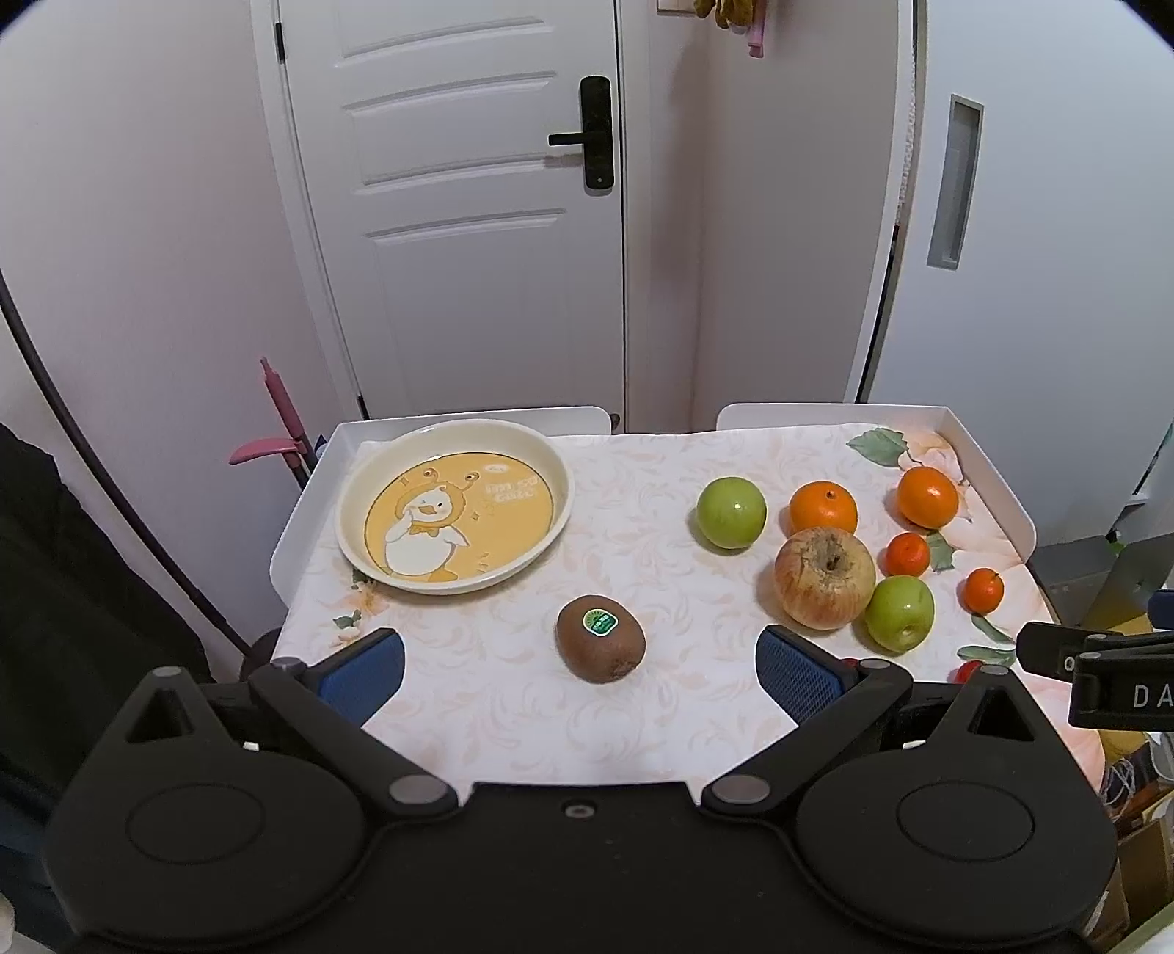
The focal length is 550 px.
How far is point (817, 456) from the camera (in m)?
0.506
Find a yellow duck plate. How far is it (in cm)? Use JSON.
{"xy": [352, 507], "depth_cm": 43.8}
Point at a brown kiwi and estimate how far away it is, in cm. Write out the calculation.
Location: (599, 648)
Opposite edges: (572, 601), (625, 676)
Size in the image = sqrt((625 - 572)^2 + (676 - 601)^2) = 92 px
Physical size: about 6.0 cm
Depth = focal length * physical size / size in the image = 550 * 6.0 / 92 = 35.9 cm
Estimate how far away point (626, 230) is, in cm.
117.2
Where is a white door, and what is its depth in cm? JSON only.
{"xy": [469, 221], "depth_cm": 114.3}
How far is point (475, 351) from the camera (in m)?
1.384
